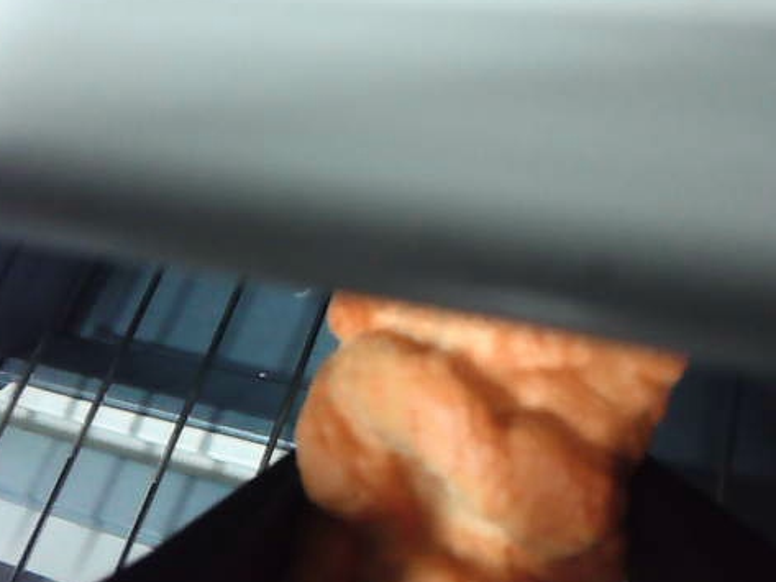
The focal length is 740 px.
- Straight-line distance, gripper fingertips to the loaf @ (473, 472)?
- 34 mm away.
